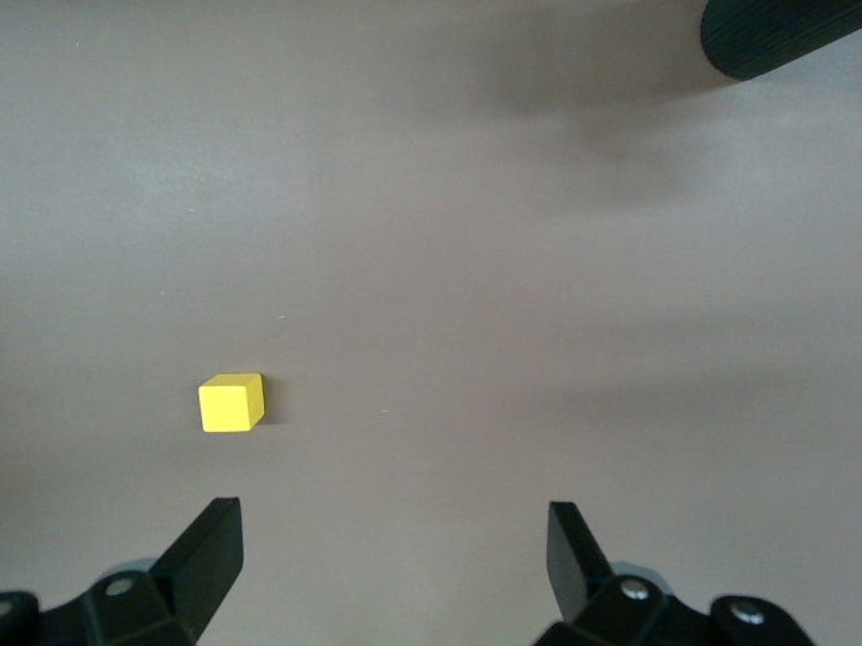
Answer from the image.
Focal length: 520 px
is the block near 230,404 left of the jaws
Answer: yes
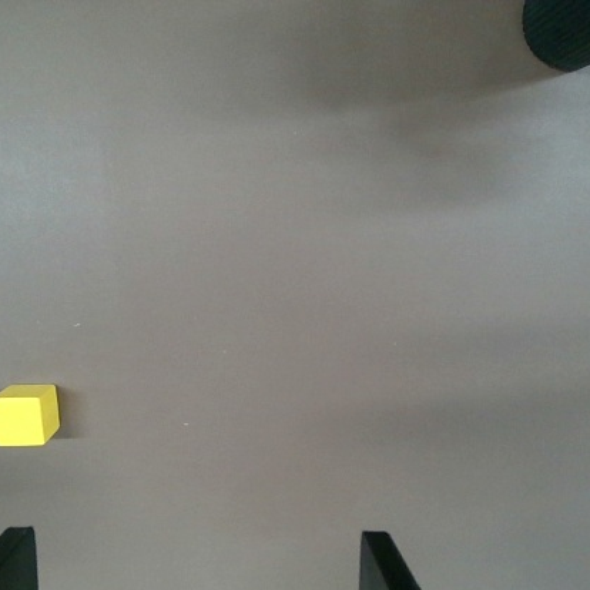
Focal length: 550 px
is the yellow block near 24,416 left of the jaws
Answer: yes
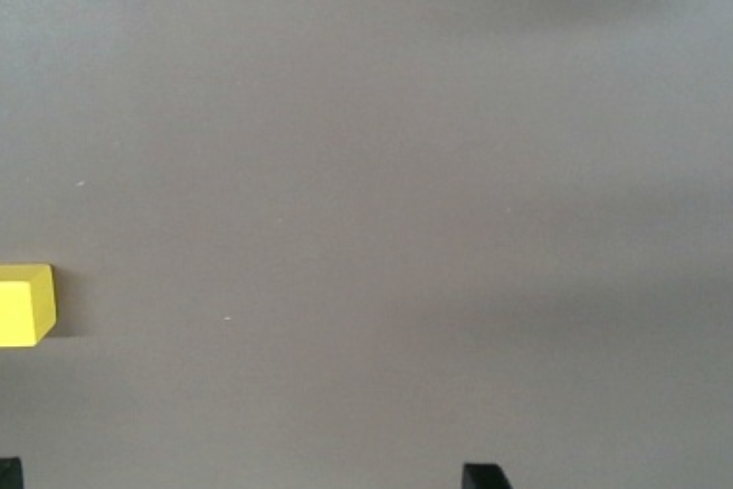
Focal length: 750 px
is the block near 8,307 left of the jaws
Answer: yes
